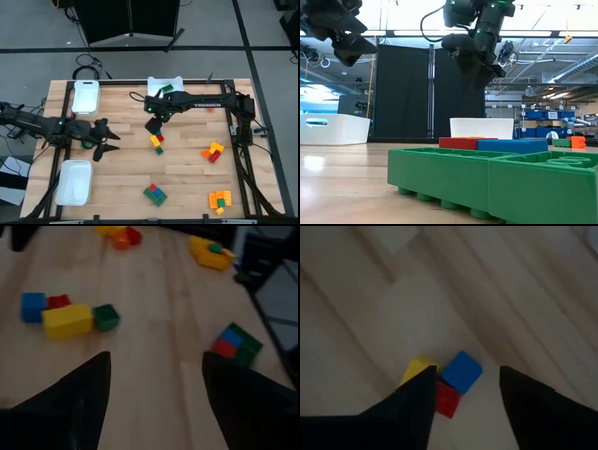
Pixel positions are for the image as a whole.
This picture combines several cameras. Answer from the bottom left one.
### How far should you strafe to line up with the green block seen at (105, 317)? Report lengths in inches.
To be in line with the green block seen at (105, 317), the fingertips should slide 2.2 inches left.

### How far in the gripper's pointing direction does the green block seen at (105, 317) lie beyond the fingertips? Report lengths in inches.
For the fingertips to be even with the green block seen at (105, 317), the arm must advance 8.7 inches.

